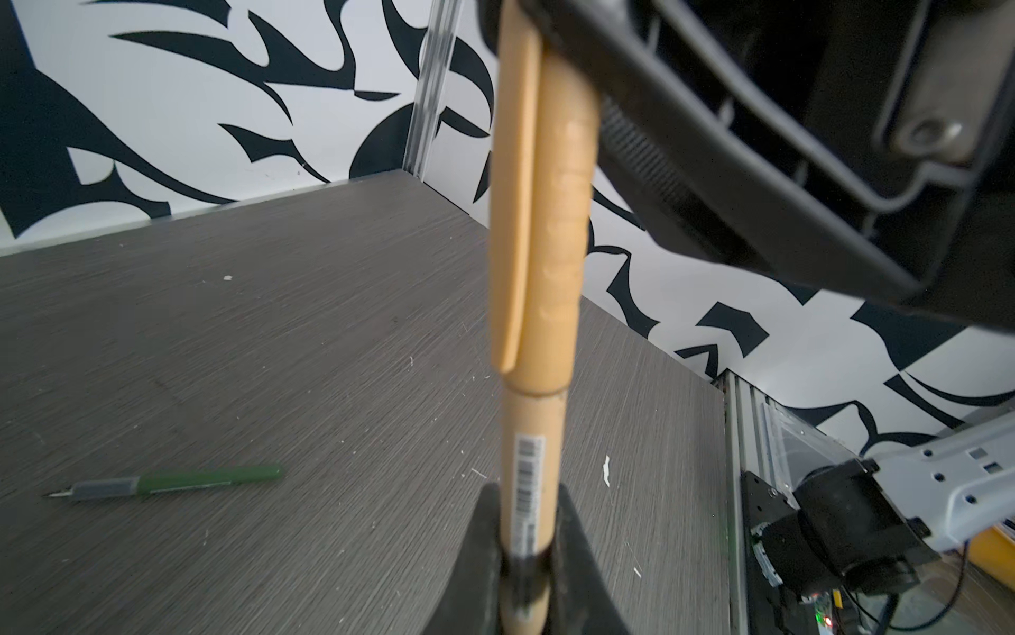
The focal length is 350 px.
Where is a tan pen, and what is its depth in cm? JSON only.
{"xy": [547, 100], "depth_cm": 4.5}
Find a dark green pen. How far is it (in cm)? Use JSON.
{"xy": [164, 481], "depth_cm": 23.9}
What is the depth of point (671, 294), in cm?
63.9
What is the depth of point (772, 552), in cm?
37.4
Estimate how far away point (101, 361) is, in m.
0.28
